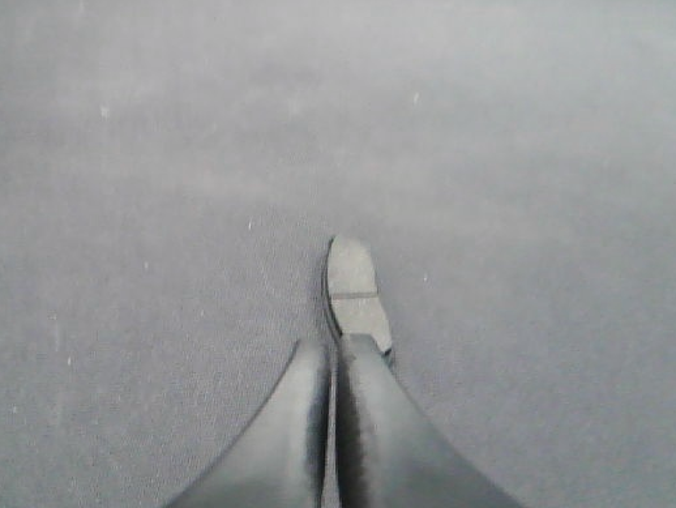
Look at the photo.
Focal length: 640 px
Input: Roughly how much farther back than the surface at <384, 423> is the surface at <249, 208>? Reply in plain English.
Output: The gap is 0.382m.
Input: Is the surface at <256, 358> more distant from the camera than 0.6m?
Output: no
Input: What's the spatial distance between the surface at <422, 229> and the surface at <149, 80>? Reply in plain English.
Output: Estimated: 0.279m.
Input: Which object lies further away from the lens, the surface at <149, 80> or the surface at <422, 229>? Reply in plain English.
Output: The surface at <149, 80> is more distant.
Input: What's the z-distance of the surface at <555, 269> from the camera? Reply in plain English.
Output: The surface at <555, 269> sits about 0.471m away.
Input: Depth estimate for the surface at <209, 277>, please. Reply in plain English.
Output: Looks like 0.419m.
